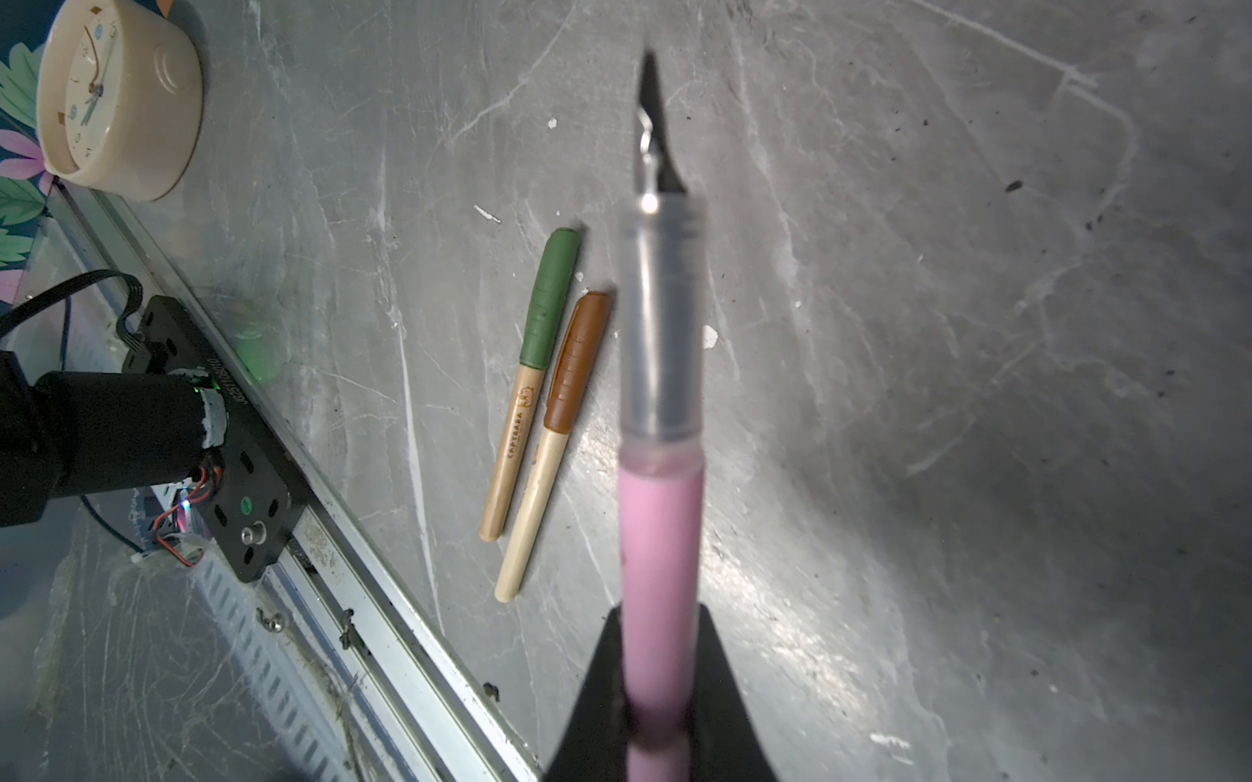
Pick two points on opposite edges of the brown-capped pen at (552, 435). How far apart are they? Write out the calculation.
Real span ≈ 13.8 cm
Edges: (500, 600), (598, 291)
Span in pixels = √((598 - 500)² + (600 - 291)²) = 324 px
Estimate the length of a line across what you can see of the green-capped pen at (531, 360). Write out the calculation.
Real span ≈ 13.7 cm
Edges: (485, 540), (566, 228)
Span in pixels = √((566 - 485)² + (540 - 228)²) = 322 px
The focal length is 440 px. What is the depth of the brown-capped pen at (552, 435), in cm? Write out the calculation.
Distance from the camera = focal length · real span / span in pixels = 440 · 13.8 / 324 = 18.7 cm
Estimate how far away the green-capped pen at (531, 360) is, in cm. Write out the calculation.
Distance from the camera = focal length · real span / span in pixels = 440 · 13.7 / 322 = 18.7 cm
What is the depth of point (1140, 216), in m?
0.131
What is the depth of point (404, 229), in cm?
23.7
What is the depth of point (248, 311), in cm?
28.4
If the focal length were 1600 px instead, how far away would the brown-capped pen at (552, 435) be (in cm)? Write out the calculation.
Distance from the camera = focal length · real span / span in pixels = 1600 · 13.8 / 324 = 68.1 cm
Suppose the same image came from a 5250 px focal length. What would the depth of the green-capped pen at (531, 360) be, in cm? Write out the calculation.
Distance from the camera = focal length · real span / span in pixels = 5250 · 13.7 / 322 = 223.4 cm
